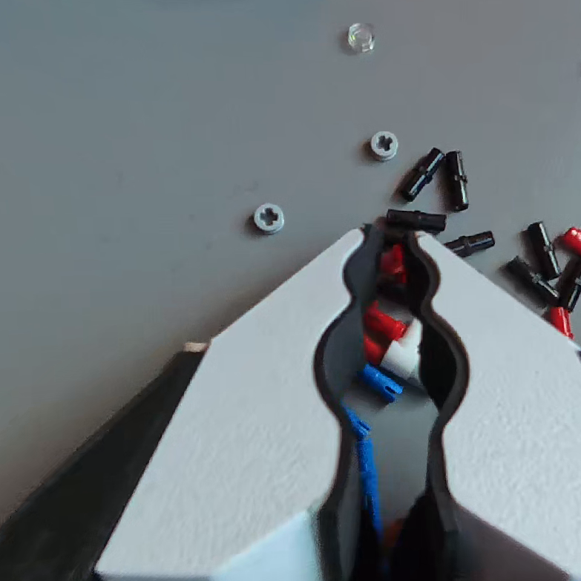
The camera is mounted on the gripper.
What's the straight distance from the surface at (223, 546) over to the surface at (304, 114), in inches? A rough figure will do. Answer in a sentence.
I'd say 5 inches.

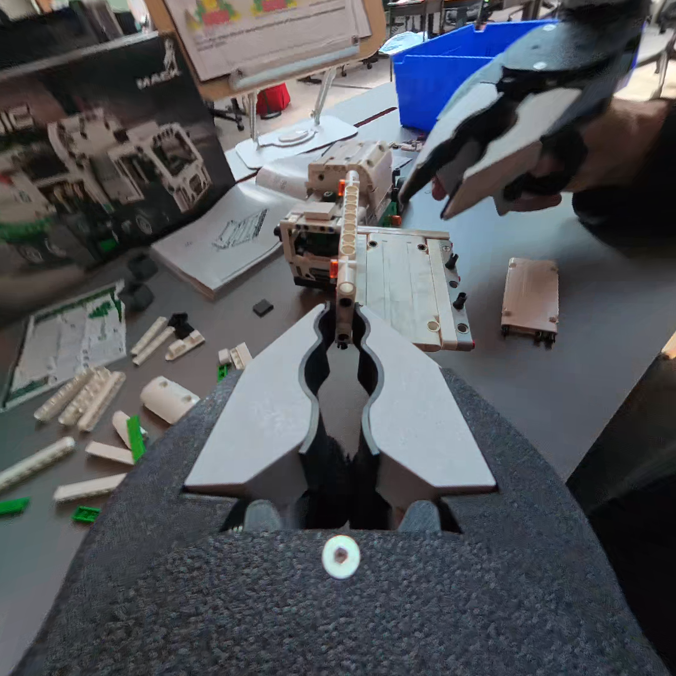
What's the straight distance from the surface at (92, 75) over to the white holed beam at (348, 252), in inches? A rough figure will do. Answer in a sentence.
I'd say 16 inches.

